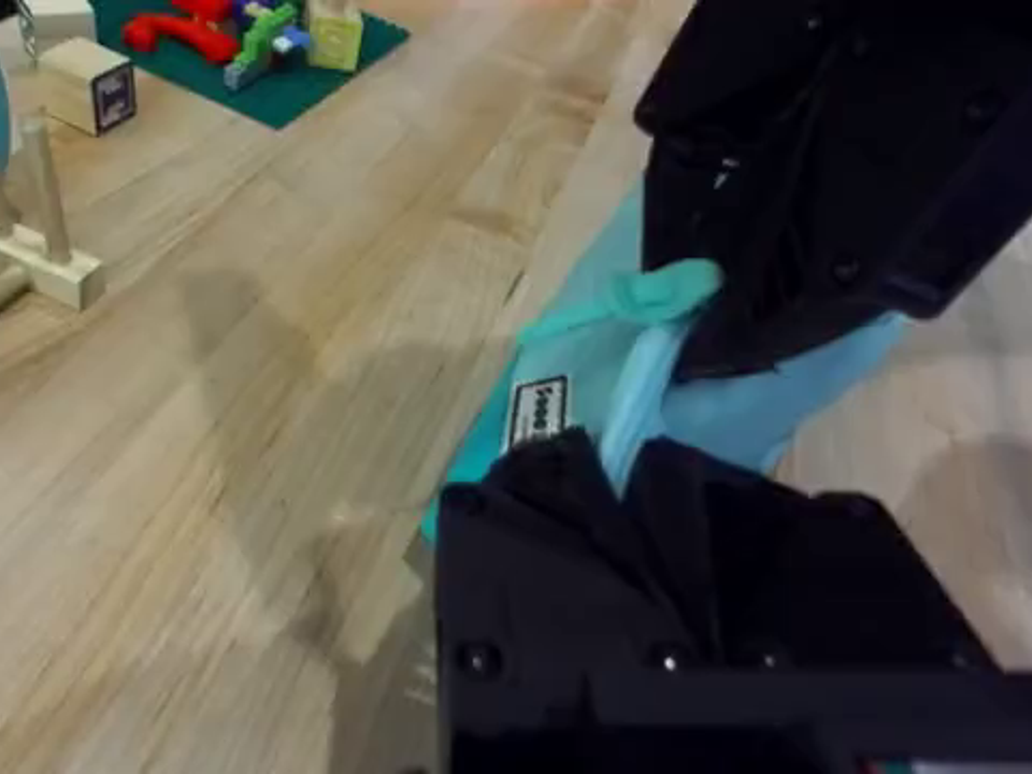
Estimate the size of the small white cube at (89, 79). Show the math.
Physical size ~ 4.2 cm
Edges: (87, 132), (91, 41)
Size in the image = sqrt((91 - 87)**2 + (132 - 41)**2) = 91 px
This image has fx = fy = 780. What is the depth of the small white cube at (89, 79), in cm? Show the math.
Distance from the camera = focal length * physical size / size in the image = 780 * 4.2 / 91 = 36.0 cm
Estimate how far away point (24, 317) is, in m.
0.290
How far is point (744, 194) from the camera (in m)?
0.191
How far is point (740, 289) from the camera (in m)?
0.188
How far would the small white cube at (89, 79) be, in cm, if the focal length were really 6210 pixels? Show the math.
Distance from the camera = focal length * physical size / size in the image = 6210 * 4.2 / 91 = 286.6 cm
